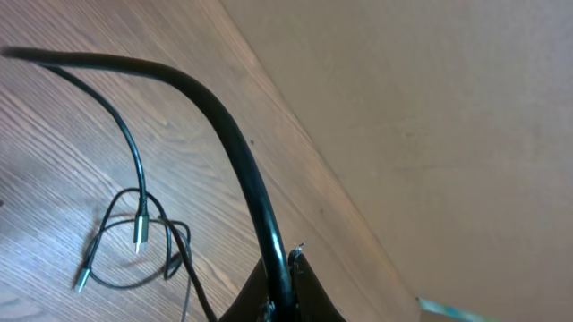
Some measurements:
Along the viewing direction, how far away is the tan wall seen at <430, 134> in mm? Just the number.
571

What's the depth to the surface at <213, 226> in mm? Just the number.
514

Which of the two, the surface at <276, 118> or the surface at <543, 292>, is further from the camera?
surface at <543, 292>

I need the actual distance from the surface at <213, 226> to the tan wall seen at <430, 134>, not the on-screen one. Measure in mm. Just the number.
449

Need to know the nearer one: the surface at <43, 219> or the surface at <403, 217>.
surface at <43, 219>

